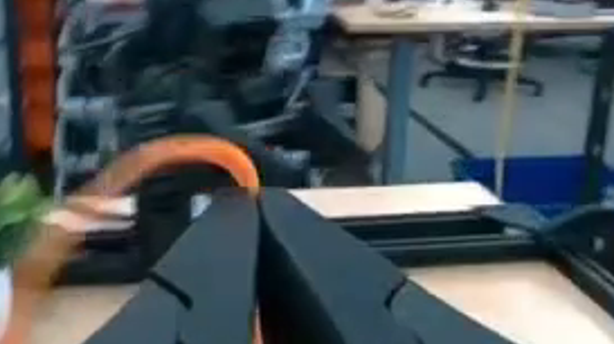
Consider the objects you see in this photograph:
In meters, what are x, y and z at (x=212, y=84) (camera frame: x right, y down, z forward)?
(-0.063, -0.058, 0.482)

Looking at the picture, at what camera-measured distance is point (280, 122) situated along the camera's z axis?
1.614 feet

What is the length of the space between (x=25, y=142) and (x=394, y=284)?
253.6cm

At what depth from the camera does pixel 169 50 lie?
519 mm

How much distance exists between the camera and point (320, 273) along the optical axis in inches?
3.14

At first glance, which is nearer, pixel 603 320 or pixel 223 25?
pixel 223 25

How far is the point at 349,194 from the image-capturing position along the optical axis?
0.820 meters

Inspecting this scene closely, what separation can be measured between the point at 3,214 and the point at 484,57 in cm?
353.8

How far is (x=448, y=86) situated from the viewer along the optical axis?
13.015ft

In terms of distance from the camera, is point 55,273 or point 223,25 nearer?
point 223,25

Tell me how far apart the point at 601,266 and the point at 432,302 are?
0.686 meters

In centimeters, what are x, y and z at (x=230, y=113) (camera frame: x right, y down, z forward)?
(-5.0, -3.8, 47.2)

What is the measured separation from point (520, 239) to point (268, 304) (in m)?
0.684

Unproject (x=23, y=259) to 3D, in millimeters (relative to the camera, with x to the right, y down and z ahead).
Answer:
(-225, 71, 563)

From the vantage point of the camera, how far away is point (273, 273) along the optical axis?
0.089 meters

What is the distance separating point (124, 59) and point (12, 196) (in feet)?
0.438

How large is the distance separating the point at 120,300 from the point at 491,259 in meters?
0.344

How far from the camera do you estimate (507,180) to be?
102.17 inches

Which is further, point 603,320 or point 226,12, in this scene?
point 603,320

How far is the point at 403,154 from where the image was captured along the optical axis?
2.777m

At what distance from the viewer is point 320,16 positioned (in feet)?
7.071
